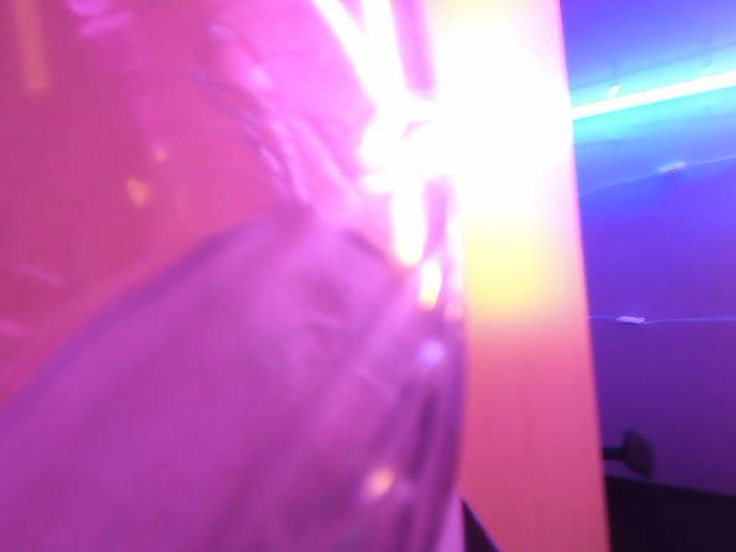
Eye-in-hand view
**Estimate how far from the lens the spot at pixel column 627, row 123 is.
A. 1.60m
B. 3.40m**
A. 1.60m

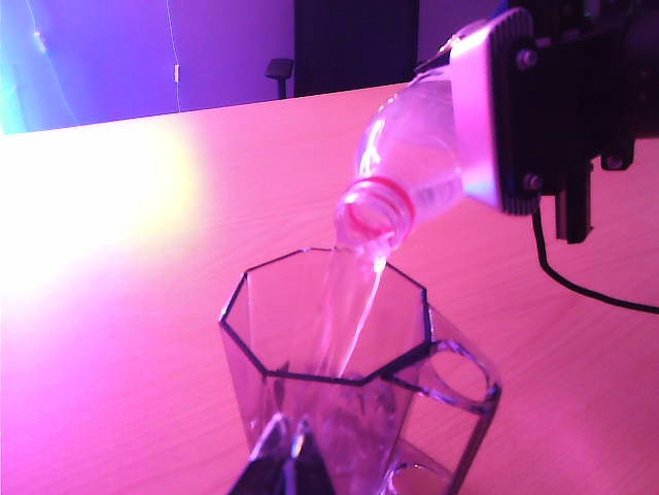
**Estimate how far from the lens the spot at pixel column 104, row 246 is.
A. 1.81m
B. 0.40m
C. 0.85m
D. 3.88m**
B. 0.40m

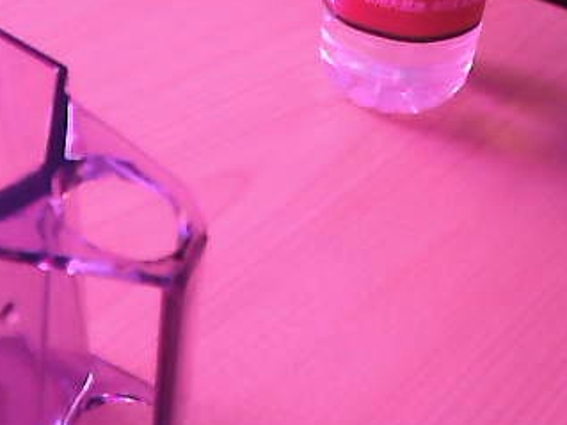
**Estimate how far from the lens the spot at pixel column 57, row 256 is.
A. 0.10m
B. 0.15m
C. 0.21m**
B. 0.15m

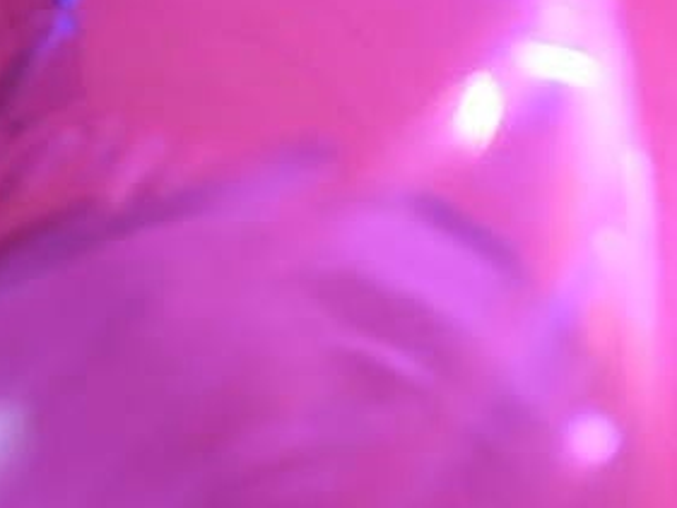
**Estimate how far from the lens the spot at pixel column 485, row 237 is.
A. 0.17m
B. 0.70m
C. 0.28m
D. 0.44m**
C. 0.28m

